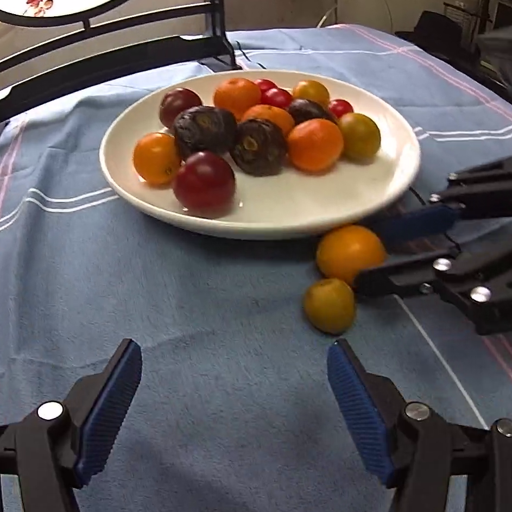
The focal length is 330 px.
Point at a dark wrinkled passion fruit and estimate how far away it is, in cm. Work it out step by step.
Position in the image: (258, 152)
Endpoints: (235, 140), (285, 155)
Span in the image = sqrt((285 - 235)^2 + (155 - 140)^2) = 52 px
Actual span ≈ 3.7 cm
Distance = focal length * actual span / span in the image = 330 * 3.7 / 52 = 23.5 cm
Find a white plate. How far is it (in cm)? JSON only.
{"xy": [291, 203], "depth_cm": 22.2}
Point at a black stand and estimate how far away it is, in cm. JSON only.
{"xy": [212, 47], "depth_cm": 39.4}
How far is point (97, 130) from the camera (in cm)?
32.6
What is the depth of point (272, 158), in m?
0.227
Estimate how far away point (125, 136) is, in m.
0.263
